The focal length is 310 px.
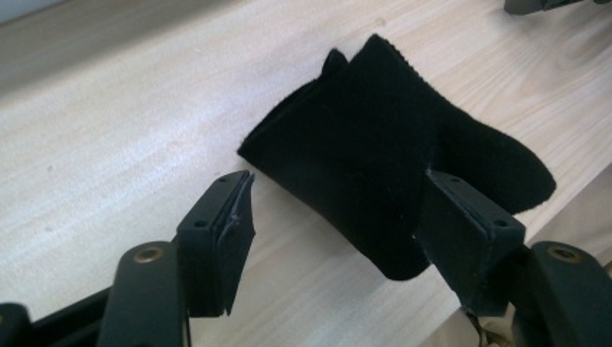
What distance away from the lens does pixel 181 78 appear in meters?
0.143

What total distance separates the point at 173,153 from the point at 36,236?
0.196 ft

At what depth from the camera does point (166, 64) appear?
5.58 inches

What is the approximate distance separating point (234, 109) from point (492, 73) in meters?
0.156

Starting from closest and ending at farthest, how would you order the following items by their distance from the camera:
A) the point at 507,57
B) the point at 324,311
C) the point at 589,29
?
1. the point at 324,311
2. the point at 507,57
3. the point at 589,29

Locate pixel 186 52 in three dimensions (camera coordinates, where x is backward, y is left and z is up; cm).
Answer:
(-14.5, 5.5, 5.6)

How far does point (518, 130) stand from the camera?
0.186 m

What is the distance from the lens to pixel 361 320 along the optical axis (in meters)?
0.148

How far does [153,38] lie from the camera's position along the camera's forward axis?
0.465 feet

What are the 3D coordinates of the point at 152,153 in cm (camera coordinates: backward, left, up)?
(-13.5, 6.6, 0.8)

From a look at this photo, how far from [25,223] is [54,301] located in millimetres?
32

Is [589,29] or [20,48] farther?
[589,29]

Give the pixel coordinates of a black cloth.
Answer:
(388, 152)

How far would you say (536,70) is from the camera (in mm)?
197

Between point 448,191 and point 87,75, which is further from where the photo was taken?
point 87,75

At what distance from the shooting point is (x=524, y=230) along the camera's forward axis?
6.7 centimetres

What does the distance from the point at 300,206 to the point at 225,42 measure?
0.086 m

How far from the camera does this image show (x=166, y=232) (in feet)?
0.435
